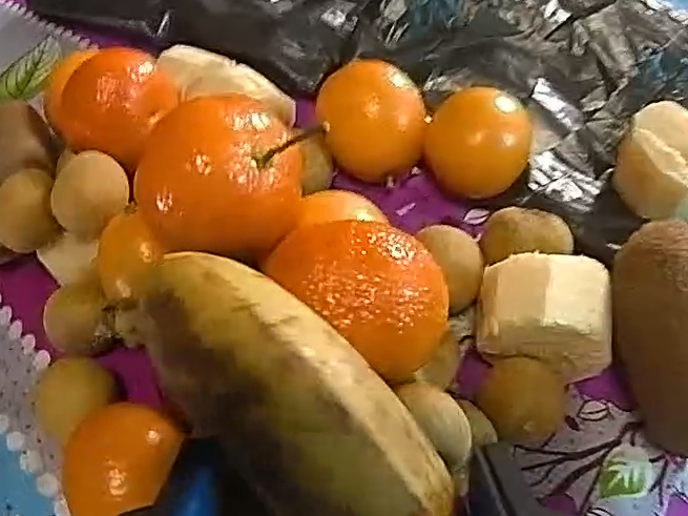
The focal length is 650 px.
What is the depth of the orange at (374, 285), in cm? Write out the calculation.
True size ≈ 3.9 cm
Edge pixels: (306, 225), (439, 343)
Size in the image = sqrt((439 - 306)^2 + (343 - 225)^2) = 178 px
Distance = focal length * true size / size in the image = 650 * 3.9 / 178 = 14.2 cm
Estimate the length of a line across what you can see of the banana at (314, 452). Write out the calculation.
True size ≈ 3.0 cm
Edge pixels: (261, 496), (391, 389)
Size in the image = sqrt((391 - 261)^2 + (496 - 389)^2) = 168 px
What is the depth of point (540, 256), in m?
0.16
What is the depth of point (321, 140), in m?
0.21
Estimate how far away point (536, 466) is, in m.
0.16
